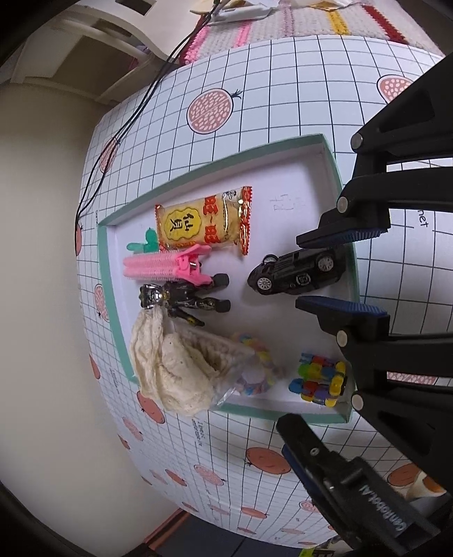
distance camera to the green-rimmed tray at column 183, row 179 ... 179 mm
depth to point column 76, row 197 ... 347 mm
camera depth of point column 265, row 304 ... 185 mm
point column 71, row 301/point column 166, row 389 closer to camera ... point column 166, row 389
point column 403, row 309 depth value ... 138 mm
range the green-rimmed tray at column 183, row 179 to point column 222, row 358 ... 161 mm
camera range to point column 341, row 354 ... 161 mm
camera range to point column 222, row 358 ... 164 mm
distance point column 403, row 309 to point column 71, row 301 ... 572 mm
